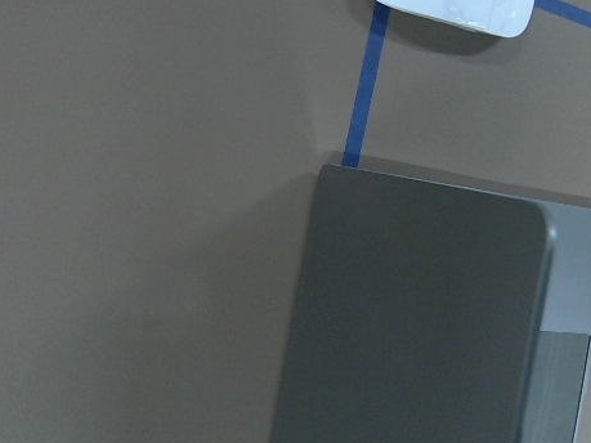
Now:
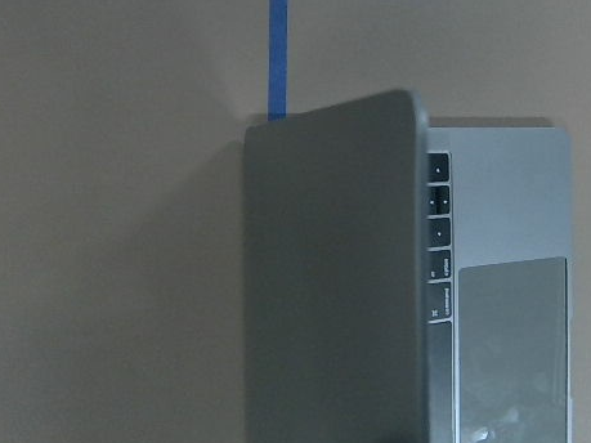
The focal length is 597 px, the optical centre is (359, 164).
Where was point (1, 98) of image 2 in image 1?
[116, 99]
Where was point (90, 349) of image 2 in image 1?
[146, 342]
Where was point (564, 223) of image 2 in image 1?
out of view
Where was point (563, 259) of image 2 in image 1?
[587, 336]
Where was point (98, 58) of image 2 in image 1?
[206, 77]
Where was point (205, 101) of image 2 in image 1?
[291, 131]
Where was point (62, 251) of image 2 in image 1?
[140, 247]
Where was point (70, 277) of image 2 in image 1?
[142, 272]
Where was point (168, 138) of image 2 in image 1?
[252, 160]
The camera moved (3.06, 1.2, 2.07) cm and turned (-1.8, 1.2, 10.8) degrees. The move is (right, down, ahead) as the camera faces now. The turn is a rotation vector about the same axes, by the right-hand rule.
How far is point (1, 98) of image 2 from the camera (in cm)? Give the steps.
In image 1: (116, 99)
Lens distortion: small
Corrected for the turn = (116, 99) rotated by (1.8, -1.2, -10.8) degrees = (91, 128)
Parallax in x = 91 - 1 = 90 px
Pixels from centre = 91 - 359 = -268 px
Depth = (focal length · move right - pixels from centre · move ahead) / parallax = (597 · 3.06 - (-268) · 2.07) / 90 = (1826.82 - (-554.76)) / 90 = 2381.58 / 90 = 26.5 cm
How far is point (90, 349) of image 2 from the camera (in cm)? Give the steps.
In image 1: (146, 342)
Lens distortion: small
Corrected for the turn = (146, 342) rotated by (1.8, -1.2, -10.8) degrees = (169, 361)
Parallax in x = 169 - 90 = 79 px
Pixels from centre = 169 - 359 = -190 px
Depth = (focal length · move right - pixels from centre · move ahead) / parallax = (597 · 3.06 - (-190) · 2.07) / 79 = (1826.82 - (-393.3)) / 79 = 2220.12 / 79 = 28.1 cm
